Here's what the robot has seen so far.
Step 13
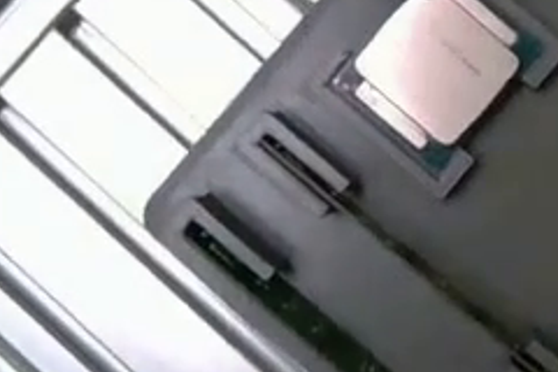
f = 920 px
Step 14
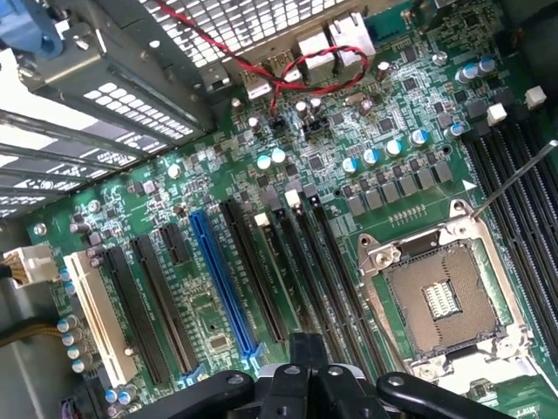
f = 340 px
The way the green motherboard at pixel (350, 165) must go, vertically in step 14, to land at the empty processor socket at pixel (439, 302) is down.
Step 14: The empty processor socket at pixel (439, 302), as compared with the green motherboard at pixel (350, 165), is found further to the right in the image.
